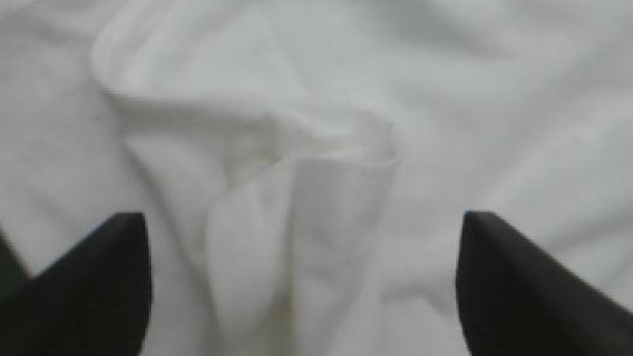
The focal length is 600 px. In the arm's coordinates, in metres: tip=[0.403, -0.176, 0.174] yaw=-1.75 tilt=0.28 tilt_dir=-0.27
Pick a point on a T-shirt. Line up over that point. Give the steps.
T-shirt: pixel (320, 163)
Going straight down, the gripper lands at: (301, 171)
Offset right in the image ≈ 0.006 m
Offset up in the image ≈ 0.003 m
Image right, in the arm's axes = (cos(yaw), sin(yaw)) = (cos(-1.75), sin(-1.75)) = (-0.178, -0.984)
Image up, in the arm's axes = (-sin(yaw), cos(yaw)) = (0.984, -0.178)
Move = offset right * image right + offset up * image up = 0.006 * (-0.178, -0.984) + 0.003 * (0.984, -0.178) = (0.002, -0.006) m
Target = tip + move = (0.403, -0.176) + (0.002, -0.006) = (0.405, -0.182) m
Distance to move = sqrt(0.002^2 + (-0.006)^2) = 0.006 m
Lined up already (within 0.02 m)? 0.006 < 0.02, so yes
